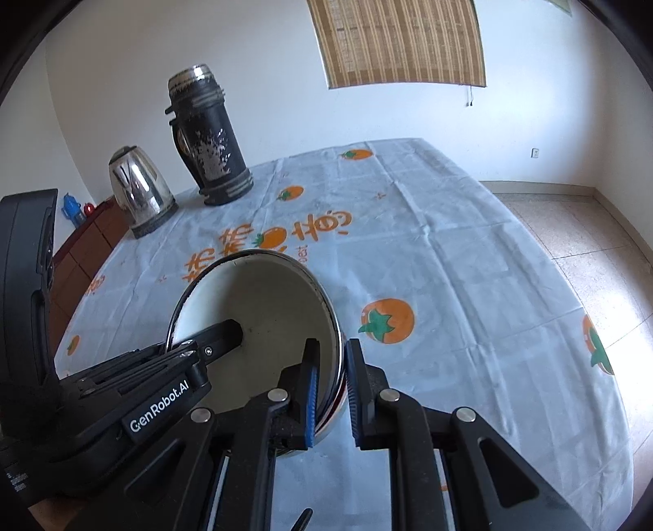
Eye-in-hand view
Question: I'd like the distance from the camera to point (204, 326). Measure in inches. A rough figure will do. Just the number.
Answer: 6

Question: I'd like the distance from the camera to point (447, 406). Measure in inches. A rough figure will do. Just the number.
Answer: 7

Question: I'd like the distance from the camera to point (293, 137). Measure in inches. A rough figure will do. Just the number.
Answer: 61

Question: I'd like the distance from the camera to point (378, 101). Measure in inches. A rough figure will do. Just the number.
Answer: 54

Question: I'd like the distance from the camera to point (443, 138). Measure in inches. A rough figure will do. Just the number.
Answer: 60

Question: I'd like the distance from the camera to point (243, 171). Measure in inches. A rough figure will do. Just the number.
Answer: 20

